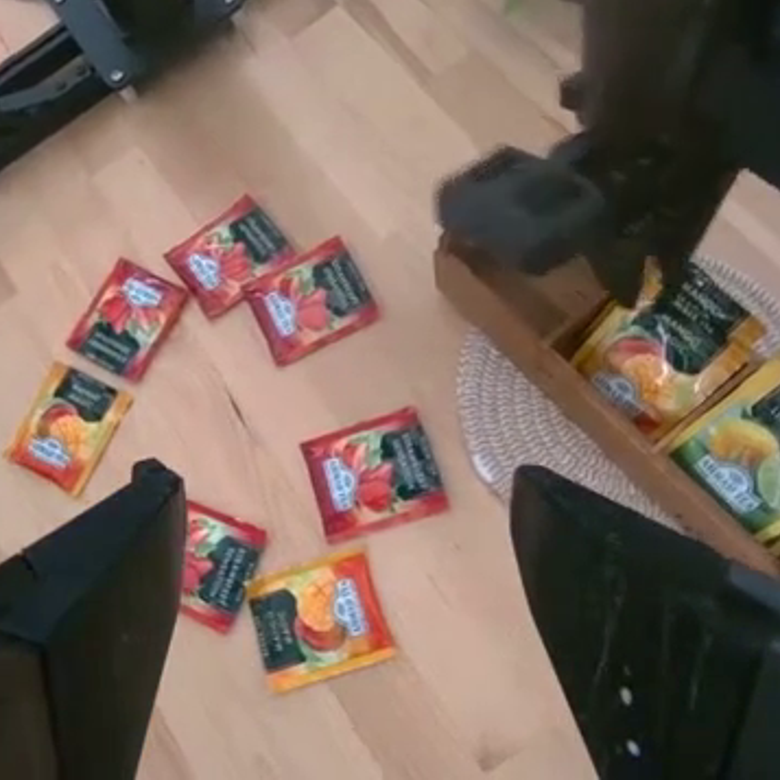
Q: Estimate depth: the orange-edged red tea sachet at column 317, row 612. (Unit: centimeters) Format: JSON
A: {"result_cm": 41.6}
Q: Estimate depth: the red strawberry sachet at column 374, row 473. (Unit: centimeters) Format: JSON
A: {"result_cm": 43.2}
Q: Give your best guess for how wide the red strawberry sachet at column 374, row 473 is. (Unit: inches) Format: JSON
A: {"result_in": 2.9}
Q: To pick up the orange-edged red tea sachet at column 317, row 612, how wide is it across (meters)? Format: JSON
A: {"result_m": 0.072}
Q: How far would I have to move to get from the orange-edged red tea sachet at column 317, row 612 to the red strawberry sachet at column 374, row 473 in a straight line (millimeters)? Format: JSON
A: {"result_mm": 89}
